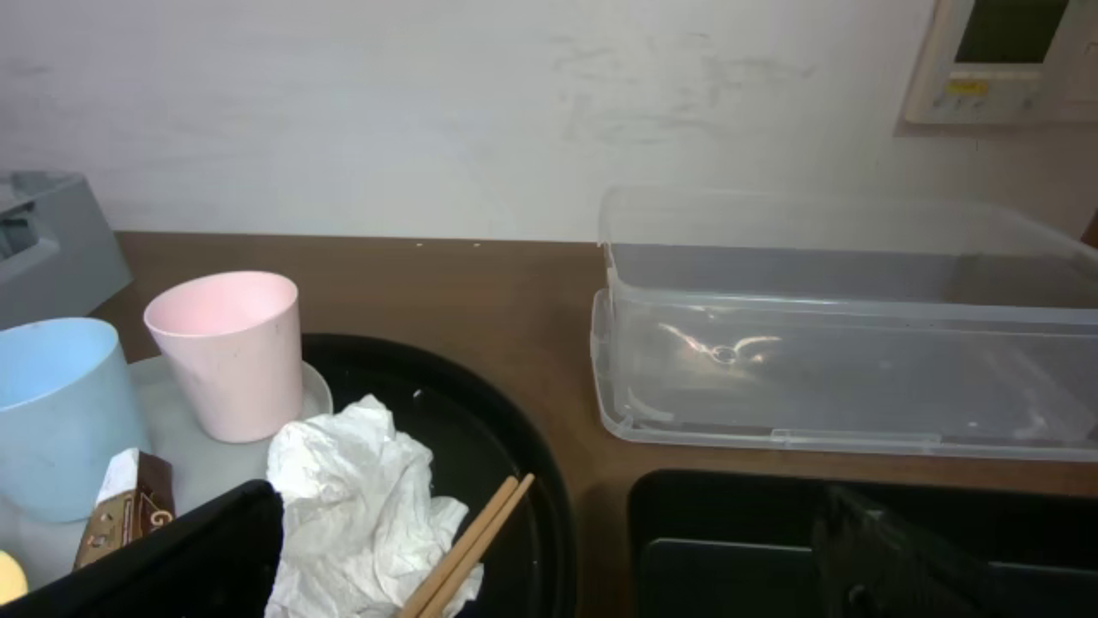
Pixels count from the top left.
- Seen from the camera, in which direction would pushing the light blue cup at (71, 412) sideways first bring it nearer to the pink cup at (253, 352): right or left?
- right
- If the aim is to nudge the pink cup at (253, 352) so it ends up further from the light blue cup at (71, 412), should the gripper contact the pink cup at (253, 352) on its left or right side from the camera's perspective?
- left
